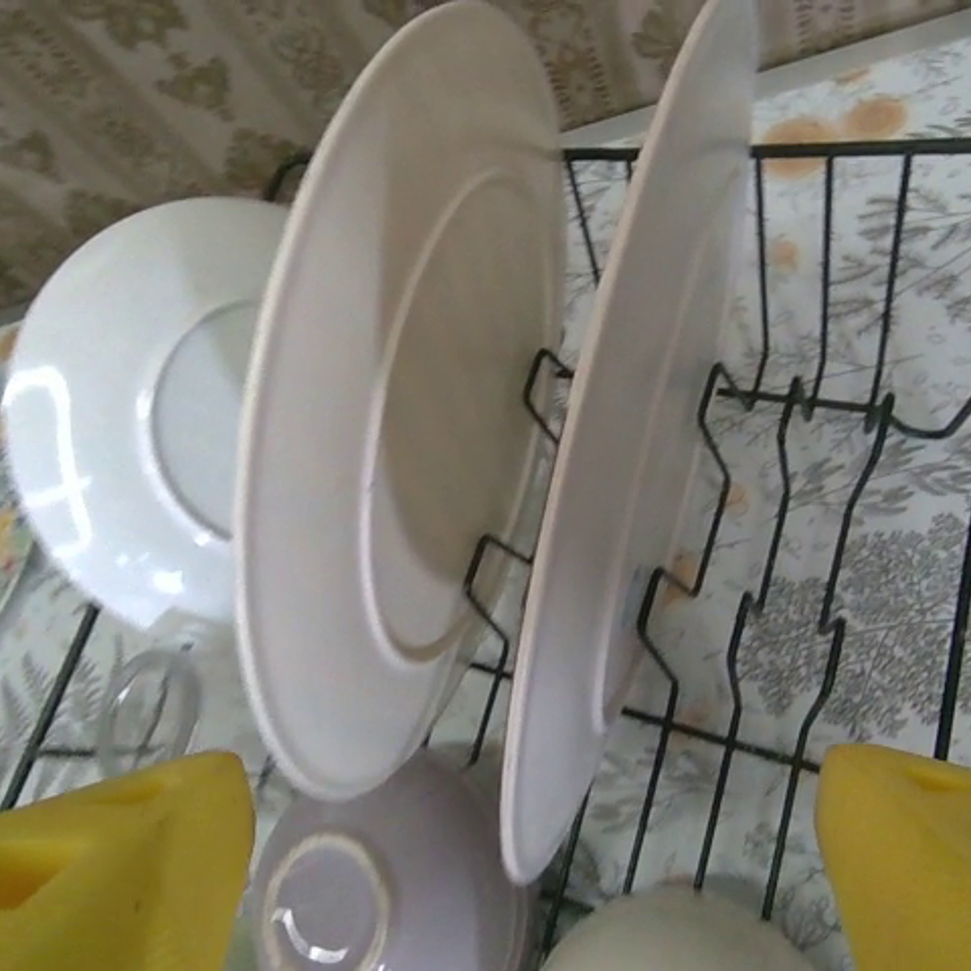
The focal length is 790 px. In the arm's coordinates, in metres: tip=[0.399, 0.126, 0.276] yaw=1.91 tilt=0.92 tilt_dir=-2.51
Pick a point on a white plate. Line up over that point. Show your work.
White plate: pixel (411, 304)
Going straight down, the gripper lands at: (760, 819)
Offset right in the picture ≈ -0.048 m
Offset up in the picture ≈ 0.118 m
Picture right, in the arm's axes = (cos(yaw), sin(yaw)) = (cos(1.91), sin(1.91)) = (-0.333, 0.943)
Picture up, in the arm's axes = (-sin(yaw), cos(yaw)) = (-0.943, -0.333)
Move = offset right × picture right + offset up × picture up = -0.048 × (-0.333, 0.943) + 0.118 × (-0.943, -0.333) = (-0.095, -0.085) m
Target = tip + move = (0.399, 0.126) + (-0.095, -0.085) = (0.304, 0.041) m
Distance to move = √((-0.095)² + (-0.085)²) = 0.127 m
Lined up before the move (within 0.02 m)? 0.127 ≥ 0.02, so no
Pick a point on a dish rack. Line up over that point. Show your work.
Dish rack: pixel (753, 393)
Going straight down, the gripper lands at: (760, 819)
Offset right in the picture ≈ 0.024 m
Offset up in the picture ≈ 0.176 m
Picture right, in the arm's axes = (cos(yaw), sin(yaw)) = (cos(1.91), sin(1.91)) = (-0.333, 0.943)
Picture up, in the arm's axes = (-sin(yaw), cos(yaw)) = (-0.943, -0.333)
Move = offset right × picture right + offset up × picture up = 0.024 × (-0.333, 0.943) + 0.176 × (-0.943, -0.333) = (-0.174, -0.036) m
Target = tip + move = (0.399, 0.126) + (-0.174, -0.036) = (0.225, 0.090) m
Distance to move = √((-0.174)² + (-0.036)²) = 0.178 m
Lined up before the move (within 0.02 m)? 0.178 ≥ 0.02, so no
